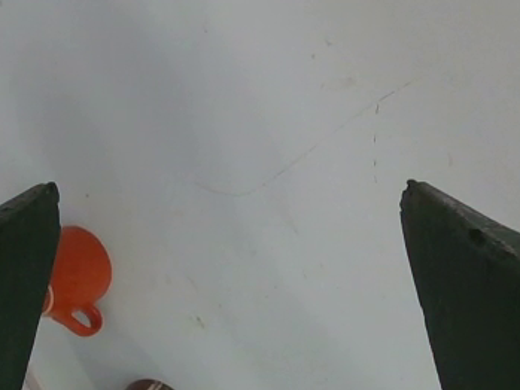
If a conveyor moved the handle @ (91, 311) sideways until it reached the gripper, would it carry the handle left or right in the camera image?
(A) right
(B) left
A
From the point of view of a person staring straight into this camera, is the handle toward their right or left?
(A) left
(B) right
B
